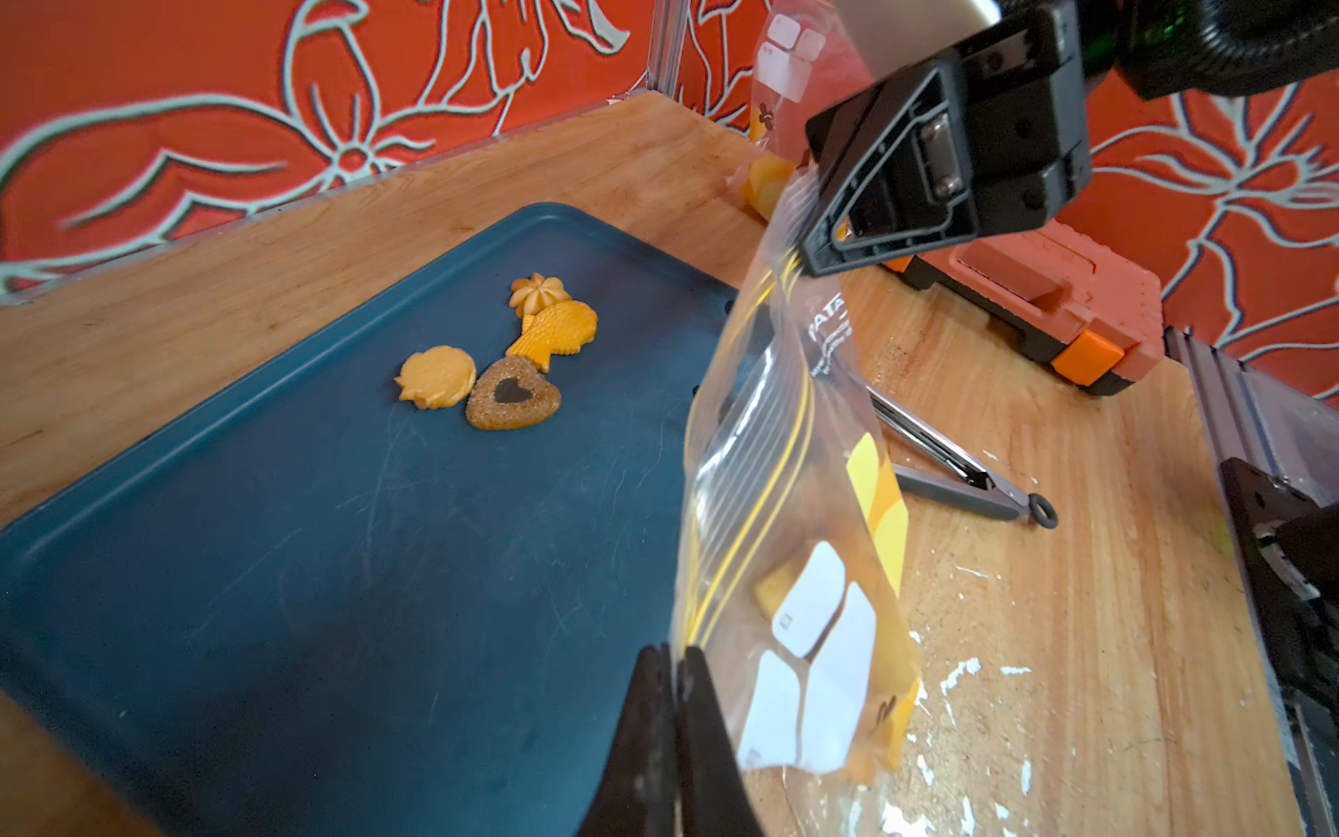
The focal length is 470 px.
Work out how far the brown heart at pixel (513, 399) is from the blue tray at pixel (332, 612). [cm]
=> roughly 12.4 cm
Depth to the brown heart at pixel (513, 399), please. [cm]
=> roughly 27.1 cm
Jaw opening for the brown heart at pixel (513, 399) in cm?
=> roughly 4.6 cm
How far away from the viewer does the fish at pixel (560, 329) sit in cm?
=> roughly 30.9 cm
